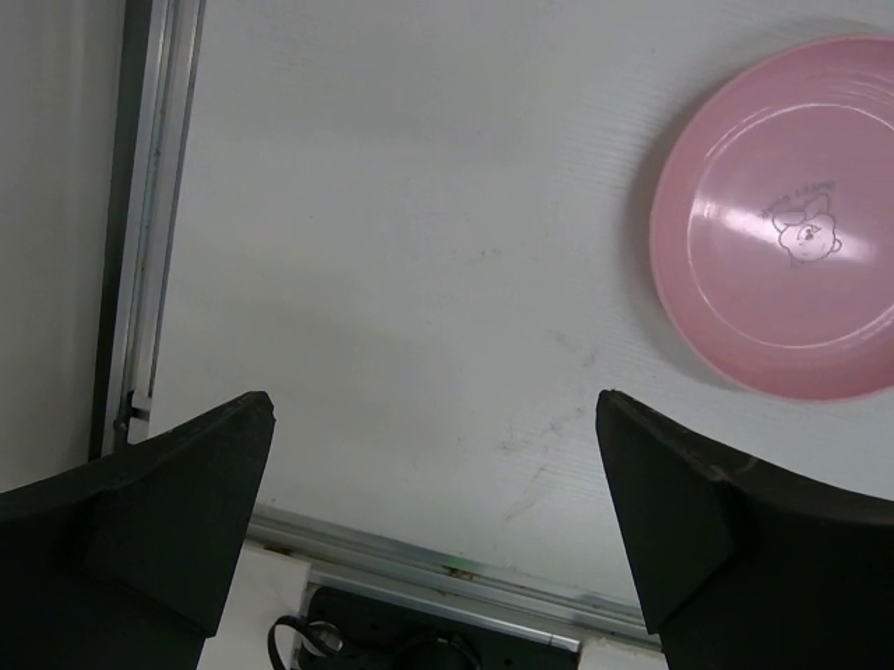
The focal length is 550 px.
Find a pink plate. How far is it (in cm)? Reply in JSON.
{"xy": [774, 208], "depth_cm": 31.5}
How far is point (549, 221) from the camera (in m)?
0.333
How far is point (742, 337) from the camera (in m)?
0.326
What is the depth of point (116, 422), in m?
0.406
